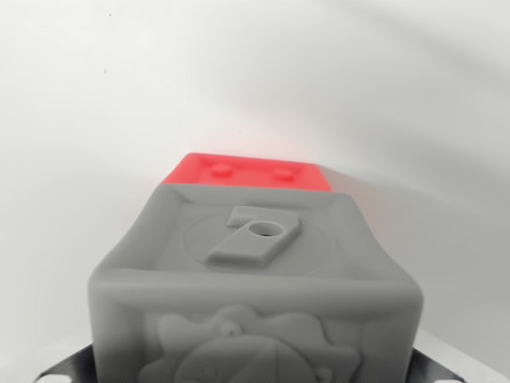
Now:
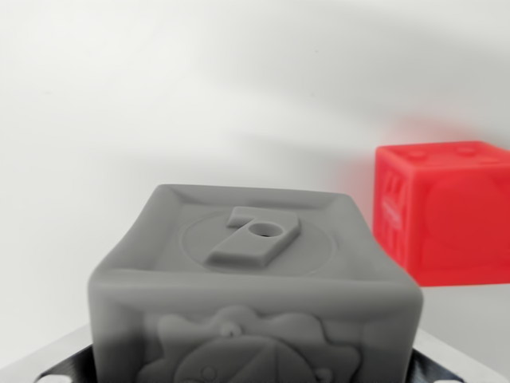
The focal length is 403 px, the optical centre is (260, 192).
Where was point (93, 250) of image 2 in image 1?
out of view
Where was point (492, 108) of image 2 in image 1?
[335, 124]
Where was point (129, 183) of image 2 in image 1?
out of view
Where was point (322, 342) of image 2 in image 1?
moved
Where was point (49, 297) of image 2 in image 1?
out of view
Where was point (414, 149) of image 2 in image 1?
[224, 163]
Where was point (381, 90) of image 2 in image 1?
[193, 80]
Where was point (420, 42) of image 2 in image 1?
[245, 24]
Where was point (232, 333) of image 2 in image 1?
moved
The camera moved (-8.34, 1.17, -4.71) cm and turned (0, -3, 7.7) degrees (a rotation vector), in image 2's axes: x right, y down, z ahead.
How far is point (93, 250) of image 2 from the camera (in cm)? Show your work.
In image 1: out of view, so can't triangulate
Depth by eye: about 22.8 cm
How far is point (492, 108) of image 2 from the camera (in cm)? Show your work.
In image 1: (335, 124)
Lens distortion: small
Corrected for the turn = (335, 124) rotated by (0, 3, -7.7) degrees = (347, 112)
Disparity in x = 347 - 492 = -145 px
Pixels from centre = 347 - 260 = 87 px
Depth = (focal length * move right - pixels from centre * move ahead) / disparity = (403 * (-8.34) - 87 * (-4.71)) / (-145) = (-3361.02 - (-409.77)) / (-145) = -2951.25 / (-145) = 20.4 cm
